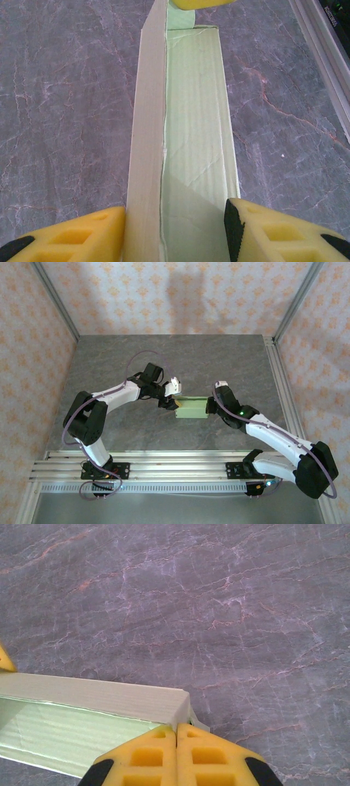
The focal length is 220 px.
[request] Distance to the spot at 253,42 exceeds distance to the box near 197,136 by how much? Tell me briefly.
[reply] The gap is 0.181 m.
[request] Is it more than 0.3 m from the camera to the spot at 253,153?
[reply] no
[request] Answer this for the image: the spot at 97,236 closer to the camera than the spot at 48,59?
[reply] yes
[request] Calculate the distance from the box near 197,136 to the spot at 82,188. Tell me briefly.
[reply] Straight line: 0.136 m.
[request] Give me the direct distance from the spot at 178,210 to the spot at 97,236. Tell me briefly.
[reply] approx 0.039 m
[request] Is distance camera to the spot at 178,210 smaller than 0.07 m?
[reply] no
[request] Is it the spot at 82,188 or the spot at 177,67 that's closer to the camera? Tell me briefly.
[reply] Looks like the spot at 177,67.
